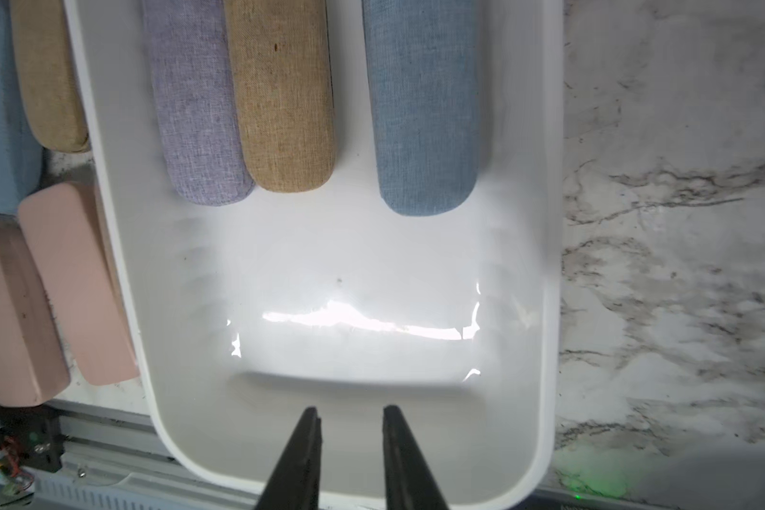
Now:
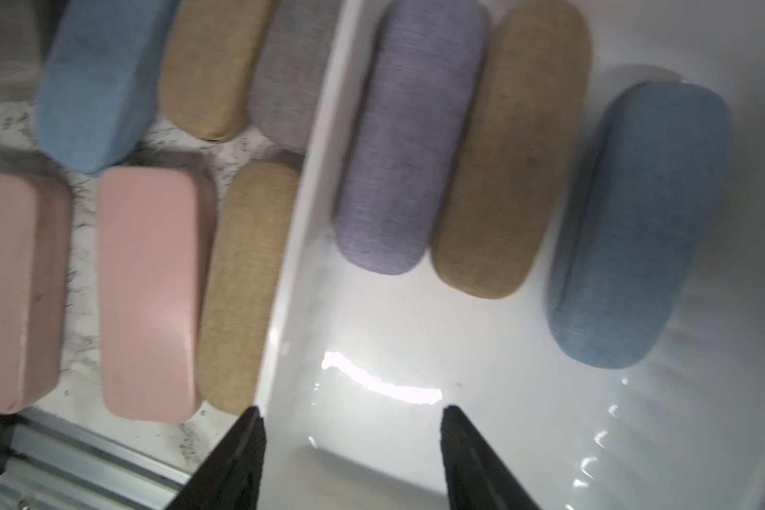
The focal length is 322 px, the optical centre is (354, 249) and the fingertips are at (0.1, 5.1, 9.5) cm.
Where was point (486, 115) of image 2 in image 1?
[227, 25]
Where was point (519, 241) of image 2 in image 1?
[300, 125]
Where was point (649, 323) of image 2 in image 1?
[452, 152]
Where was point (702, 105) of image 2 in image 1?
out of view
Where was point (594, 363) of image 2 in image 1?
[421, 211]
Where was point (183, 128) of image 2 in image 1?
[59, 149]
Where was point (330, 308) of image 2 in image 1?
[214, 251]
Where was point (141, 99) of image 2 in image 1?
[23, 140]
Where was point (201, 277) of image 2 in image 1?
[103, 258]
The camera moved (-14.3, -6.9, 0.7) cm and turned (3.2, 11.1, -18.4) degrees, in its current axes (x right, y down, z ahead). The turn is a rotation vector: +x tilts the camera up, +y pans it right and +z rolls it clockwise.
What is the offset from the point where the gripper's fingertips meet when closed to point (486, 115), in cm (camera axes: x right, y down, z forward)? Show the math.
Match in image 1: (227, 25)
Lens distortion: small
Without the rotation = (227, 25) rotated by (-3.2, -11.1, 18.4) degrees = (237, -4)
Shift in x = 237 - 486 = -249 px
Pixels from centre = 237 - 354 = -117 px
Depth = (focal length * move right - pixels from centre * move ahead) / shift = (322 * (-14.3) - (-117) * 0.7) / (-249) = (-4604.6 - (-81.9)) / (-249) = -4522.7 / (-249) = 18.2 cm
Right of the camera ~ 7.5 cm
Down from the camera ~ -7.0 cm
Offset = (right, down, depth) - fingertips = (7.5, -7.0, 18.2) - (0.1, 5.1, 9.5) = (7.4, -12.1, 8.7) cm
Is that point where the fingertips would close? no
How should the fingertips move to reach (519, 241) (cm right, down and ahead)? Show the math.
Match in image 1: (300, 125)
Lens distortion: small
Without the rotation = (300, 125) rotated by (-3.2, -11.1, 18.4) degrees = (277, 120)
Shift in x = 277 - 519 = -242 px
Pixels from centre = 277 - 354 = -77 px
Depth = (focal length * move right - pixels from centre * move ahead) / shift = (322 * (-14.3) - (-77) * 0.7) / (-242) = (-4604.6 - (-53.9)) / (-242) = -4550.7 / (-242) = 18.8 cm
Right of the camera = (x - centre x) * depth / focal length = (519 - 354) * 18.8 / 322 = 9.6 cm
Down from the camera = (y - centre y) * depth / focal length = (241 - 249) * 18.8 / 322 = -0.5 cm
Offset = (right, down, depth) - fingertips = (9.6, -0.5, 18.8) - (0.1, 5.1, 9.5) = (9.5, -5.6, 9.3) cm
Is that point where the fingertips would close? no
